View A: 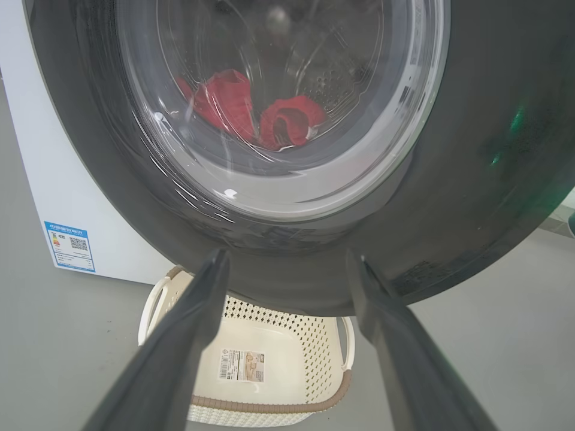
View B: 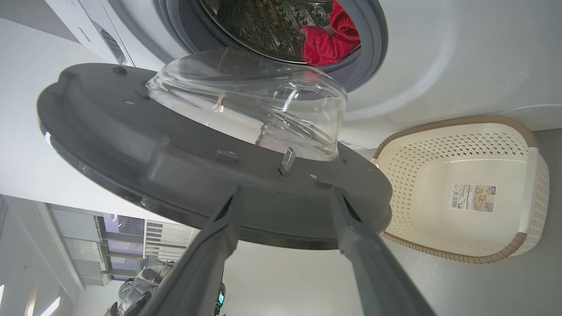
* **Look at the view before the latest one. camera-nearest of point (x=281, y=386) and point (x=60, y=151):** point (x=60, y=151)
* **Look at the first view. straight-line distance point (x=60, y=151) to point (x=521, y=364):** 107.0 centimetres
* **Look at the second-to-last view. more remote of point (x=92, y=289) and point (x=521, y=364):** point (x=521, y=364)
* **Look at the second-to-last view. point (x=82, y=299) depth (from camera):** 47.3 centimetres
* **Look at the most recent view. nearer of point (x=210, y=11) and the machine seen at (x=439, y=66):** the machine seen at (x=439, y=66)
